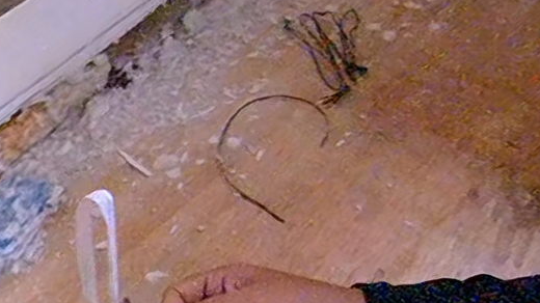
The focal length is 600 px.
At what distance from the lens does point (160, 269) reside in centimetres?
48.1

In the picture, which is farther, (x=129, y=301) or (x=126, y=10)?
(x=126, y=10)

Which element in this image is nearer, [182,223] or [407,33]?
[182,223]

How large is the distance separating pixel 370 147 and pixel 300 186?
83mm

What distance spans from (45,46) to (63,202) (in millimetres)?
174

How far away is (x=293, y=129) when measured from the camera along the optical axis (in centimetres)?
57.9

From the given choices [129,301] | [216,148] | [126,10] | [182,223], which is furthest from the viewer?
[126,10]

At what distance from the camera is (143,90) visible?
62.7 cm

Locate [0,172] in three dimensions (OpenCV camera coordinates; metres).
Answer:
(-0.244, 0.019, 0.542)

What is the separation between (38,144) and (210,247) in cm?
20.7

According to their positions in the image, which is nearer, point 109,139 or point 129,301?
point 129,301

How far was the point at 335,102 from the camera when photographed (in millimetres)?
602

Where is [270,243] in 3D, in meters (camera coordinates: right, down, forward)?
(0.000, 0.076, 0.494)

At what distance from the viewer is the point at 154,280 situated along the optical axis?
473mm

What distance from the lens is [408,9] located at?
704mm

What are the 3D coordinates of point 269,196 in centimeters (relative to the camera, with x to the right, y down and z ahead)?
(0.0, 3.9, 52.1)

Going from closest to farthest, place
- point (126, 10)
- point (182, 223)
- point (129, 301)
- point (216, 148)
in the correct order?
point (129, 301) < point (182, 223) < point (216, 148) < point (126, 10)

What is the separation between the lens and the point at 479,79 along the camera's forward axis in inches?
23.86

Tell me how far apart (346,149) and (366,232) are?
9.7 cm

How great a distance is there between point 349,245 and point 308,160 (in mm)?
97

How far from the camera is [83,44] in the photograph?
61.6 centimetres

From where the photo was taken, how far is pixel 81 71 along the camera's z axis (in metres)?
0.590

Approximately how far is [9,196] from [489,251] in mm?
402
